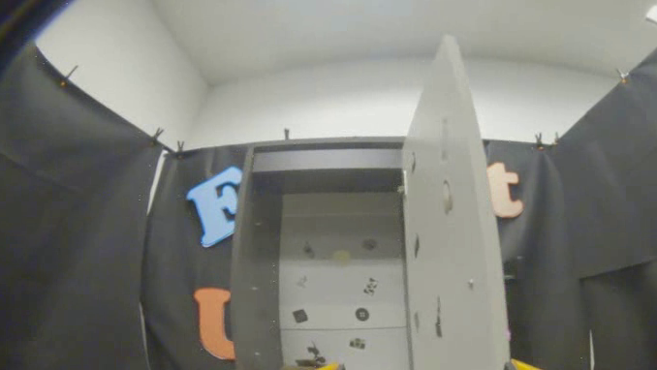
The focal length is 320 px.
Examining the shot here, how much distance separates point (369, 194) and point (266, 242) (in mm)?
367

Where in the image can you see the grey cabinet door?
(457, 308)

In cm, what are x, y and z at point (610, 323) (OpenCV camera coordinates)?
(97.4, 52.3, 68.1)

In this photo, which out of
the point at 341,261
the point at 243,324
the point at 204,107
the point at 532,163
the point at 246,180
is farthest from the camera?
the point at 204,107

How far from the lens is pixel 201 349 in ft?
3.288

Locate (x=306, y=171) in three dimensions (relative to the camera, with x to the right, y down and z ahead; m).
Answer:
(-0.052, -0.036, 0.747)

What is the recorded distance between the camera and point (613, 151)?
787 mm

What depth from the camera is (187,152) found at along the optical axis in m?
1.492

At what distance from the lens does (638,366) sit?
47.6 cm

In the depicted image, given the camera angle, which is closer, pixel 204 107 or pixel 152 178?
pixel 152 178

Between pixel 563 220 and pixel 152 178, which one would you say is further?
pixel 152 178

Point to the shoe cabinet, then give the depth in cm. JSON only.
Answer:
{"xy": [331, 279], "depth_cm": 86.2}

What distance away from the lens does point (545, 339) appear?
825 mm

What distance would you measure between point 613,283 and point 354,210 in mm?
963

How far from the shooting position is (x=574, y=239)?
0.981m

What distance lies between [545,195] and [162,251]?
168.0 centimetres

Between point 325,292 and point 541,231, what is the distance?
90.0 cm

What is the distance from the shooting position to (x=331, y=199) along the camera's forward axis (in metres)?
0.997

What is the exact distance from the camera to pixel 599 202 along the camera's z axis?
0.852 m
